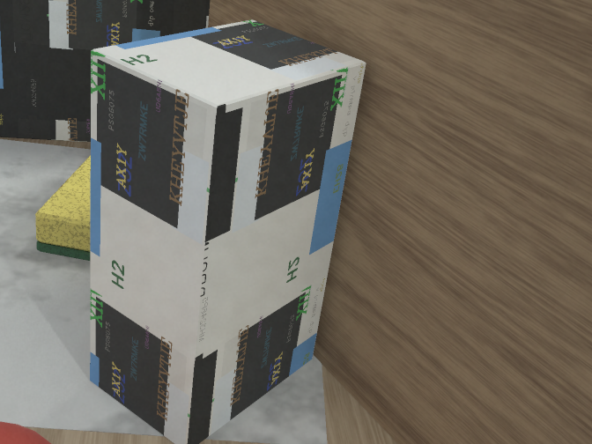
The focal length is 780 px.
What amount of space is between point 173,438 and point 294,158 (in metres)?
0.139

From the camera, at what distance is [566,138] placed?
0.850 ft

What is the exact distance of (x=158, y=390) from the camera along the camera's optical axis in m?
0.348

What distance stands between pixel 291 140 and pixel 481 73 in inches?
3.13

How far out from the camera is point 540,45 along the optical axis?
0.261 meters

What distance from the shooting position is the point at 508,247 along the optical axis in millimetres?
290

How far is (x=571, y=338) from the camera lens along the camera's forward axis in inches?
10.73

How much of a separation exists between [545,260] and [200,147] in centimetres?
13.1

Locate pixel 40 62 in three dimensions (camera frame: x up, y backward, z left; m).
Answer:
(0.116, -0.572, 0.185)

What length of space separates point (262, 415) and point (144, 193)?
0.435ft

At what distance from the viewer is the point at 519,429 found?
0.991ft

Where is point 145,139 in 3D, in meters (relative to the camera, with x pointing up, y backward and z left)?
(0.031, -0.297, 0.057)

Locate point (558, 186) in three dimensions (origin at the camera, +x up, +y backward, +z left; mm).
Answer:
(12, -265, -91)

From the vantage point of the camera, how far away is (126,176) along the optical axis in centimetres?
31.2

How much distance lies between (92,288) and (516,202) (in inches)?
7.50

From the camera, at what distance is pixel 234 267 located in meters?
0.319

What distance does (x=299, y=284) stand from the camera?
14.58 inches
